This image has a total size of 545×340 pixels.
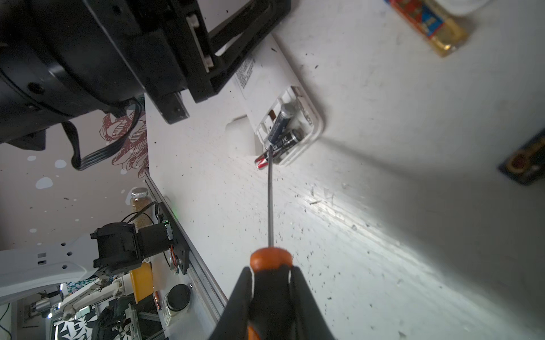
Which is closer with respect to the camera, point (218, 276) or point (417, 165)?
point (417, 165)

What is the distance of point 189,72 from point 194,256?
35.3cm

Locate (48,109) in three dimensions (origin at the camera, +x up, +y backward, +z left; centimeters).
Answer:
(3.0, -10.7, 12.5)

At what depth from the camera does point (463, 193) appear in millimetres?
84

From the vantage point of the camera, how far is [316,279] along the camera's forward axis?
15.3 cm

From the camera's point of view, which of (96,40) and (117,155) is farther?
(117,155)

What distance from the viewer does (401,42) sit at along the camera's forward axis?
0.09 metres

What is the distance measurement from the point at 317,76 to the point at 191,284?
0.43 meters

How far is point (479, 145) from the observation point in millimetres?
78

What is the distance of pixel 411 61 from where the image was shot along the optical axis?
9.0 centimetres

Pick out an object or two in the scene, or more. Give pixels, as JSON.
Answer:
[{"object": "orange-handled screwdriver", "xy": [270, 206]}]

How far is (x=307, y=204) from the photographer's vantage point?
0.15 meters

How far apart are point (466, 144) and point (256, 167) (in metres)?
0.15

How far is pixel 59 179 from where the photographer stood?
539 mm

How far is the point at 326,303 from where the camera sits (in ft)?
0.48

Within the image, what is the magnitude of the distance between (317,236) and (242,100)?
4.91 inches

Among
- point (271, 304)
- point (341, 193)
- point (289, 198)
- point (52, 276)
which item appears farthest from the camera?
point (52, 276)

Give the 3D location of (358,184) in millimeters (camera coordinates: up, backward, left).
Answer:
(-10, -118, -53)
